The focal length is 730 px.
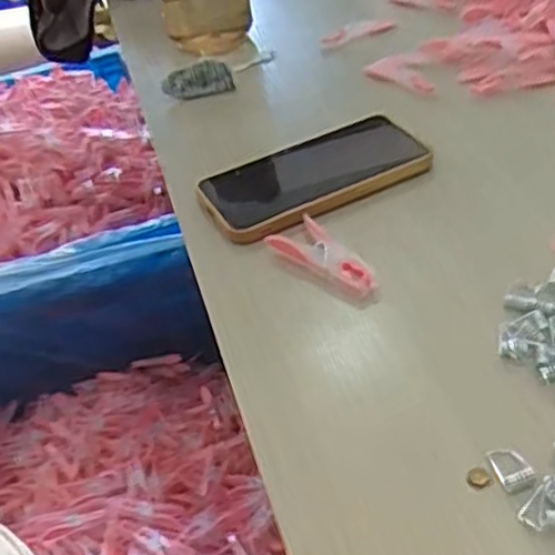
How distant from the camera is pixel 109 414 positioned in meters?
1.025

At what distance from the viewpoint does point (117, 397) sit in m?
1.061

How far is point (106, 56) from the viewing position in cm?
150.0

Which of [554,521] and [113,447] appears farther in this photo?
[113,447]

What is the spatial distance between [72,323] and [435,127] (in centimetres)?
63.4

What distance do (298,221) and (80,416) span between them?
656mm

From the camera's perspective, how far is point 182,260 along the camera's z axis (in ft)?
3.460

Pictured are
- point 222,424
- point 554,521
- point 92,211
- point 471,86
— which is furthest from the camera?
point 92,211

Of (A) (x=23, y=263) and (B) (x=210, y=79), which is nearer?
(B) (x=210, y=79)

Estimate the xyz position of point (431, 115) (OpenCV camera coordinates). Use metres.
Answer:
(0.130, -0.135, 0.618)

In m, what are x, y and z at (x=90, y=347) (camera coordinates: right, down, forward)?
(-0.272, 0.105, 1.087)

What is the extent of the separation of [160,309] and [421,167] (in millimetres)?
646

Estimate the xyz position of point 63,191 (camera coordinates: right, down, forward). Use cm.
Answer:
(-32.8, -13.0, 117.5)

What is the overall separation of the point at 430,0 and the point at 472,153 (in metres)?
0.189

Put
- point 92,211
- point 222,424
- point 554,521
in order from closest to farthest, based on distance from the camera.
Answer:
1. point 554,521
2. point 222,424
3. point 92,211

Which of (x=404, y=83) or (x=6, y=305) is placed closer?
(x=404, y=83)

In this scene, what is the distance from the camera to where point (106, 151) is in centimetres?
125.6

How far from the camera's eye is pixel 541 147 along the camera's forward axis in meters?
0.626

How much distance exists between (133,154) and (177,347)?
335 millimetres

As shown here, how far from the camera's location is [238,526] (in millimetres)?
843

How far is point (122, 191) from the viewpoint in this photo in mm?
1177

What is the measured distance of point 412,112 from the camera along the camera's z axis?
0.613 metres

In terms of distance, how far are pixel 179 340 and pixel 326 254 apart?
714 millimetres
